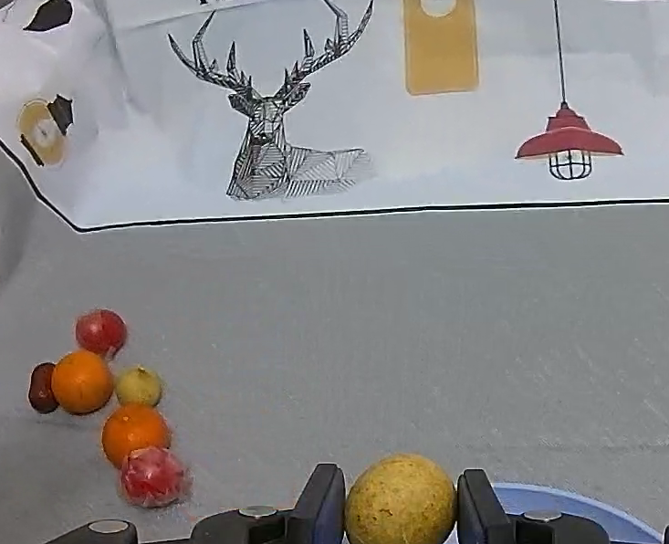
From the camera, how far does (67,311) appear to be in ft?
1.569

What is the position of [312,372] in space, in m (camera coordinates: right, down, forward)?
(-0.012, 0.056, 0.381)

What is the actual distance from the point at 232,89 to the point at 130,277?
0.211 m

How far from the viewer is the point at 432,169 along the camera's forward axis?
522mm

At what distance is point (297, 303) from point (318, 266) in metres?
0.038

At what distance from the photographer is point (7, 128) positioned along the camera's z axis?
0.518 m

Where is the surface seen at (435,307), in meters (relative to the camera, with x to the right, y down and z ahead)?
(0.060, 0.021, 0.404)

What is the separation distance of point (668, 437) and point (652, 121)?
0.291 metres

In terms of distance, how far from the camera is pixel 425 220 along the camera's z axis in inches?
18.78

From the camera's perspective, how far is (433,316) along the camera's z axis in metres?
0.398

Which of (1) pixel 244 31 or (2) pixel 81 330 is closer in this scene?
(2) pixel 81 330

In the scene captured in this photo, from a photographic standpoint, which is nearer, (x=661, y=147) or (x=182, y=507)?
(x=182, y=507)

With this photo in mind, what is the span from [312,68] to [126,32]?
19.6cm

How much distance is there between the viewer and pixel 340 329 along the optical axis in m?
0.405

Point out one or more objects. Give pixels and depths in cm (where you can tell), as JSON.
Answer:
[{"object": "grey cover", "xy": [591, 352], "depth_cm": 34.8}, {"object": "blue plate", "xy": [582, 505]}, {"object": "orange", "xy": [135, 432], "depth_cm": 33.7}, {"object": "printed cloth", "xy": [591, 33], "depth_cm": 50.5}, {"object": "yellow fruit", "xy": [400, 509], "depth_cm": 12.2}]

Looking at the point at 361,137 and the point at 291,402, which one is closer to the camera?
the point at 291,402

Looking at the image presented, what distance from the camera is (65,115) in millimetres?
582

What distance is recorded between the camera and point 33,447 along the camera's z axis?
37.5 cm
